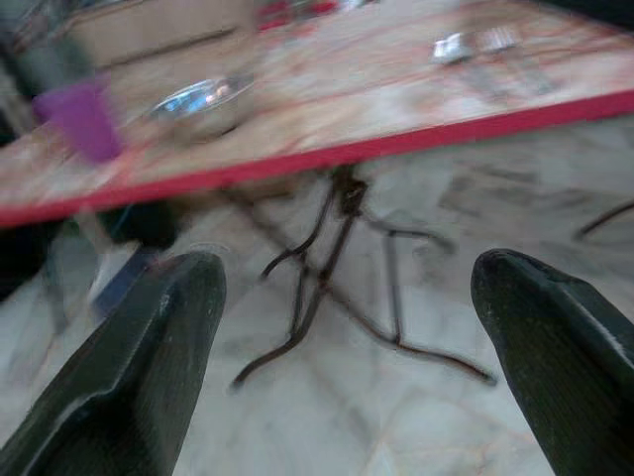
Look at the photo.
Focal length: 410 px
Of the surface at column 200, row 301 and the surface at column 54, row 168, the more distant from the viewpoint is the surface at column 54, row 168.
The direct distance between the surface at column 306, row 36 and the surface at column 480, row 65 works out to 661 millimeters.
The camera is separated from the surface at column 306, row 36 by 1012 millimeters.
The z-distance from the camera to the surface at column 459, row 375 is 969 millimeters.
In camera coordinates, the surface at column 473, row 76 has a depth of 447 millimeters.
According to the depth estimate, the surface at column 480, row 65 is 470 millimeters from the camera.
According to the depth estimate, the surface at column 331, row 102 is 503 millimeters from the camera.
